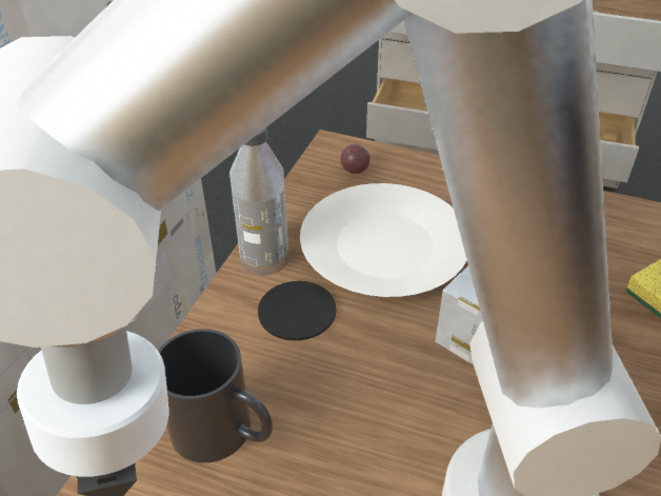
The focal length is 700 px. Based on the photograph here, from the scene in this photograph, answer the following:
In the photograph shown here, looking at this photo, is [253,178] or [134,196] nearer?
[134,196]

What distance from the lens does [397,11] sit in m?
0.26

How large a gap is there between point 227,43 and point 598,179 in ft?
0.63

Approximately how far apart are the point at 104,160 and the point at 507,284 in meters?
0.21

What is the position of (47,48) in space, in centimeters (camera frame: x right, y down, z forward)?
(-13.5, -9.5, 33.9)

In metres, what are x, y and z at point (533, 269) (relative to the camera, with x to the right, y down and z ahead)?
(0.105, 0.011, 0.354)

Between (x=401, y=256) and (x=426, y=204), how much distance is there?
3.89 inches

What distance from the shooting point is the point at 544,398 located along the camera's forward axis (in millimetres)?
440

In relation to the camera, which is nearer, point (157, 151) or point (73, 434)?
point (157, 151)

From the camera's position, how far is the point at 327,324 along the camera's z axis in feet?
2.57

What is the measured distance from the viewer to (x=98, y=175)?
0.940 feet

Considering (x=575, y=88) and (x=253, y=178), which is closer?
(x=575, y=88)

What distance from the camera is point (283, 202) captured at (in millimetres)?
798

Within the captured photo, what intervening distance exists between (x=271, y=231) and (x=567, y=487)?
0.44 metres

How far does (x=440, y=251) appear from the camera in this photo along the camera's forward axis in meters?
0.87

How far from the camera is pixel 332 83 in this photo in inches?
100.93

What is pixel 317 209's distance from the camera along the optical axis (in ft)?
2.99
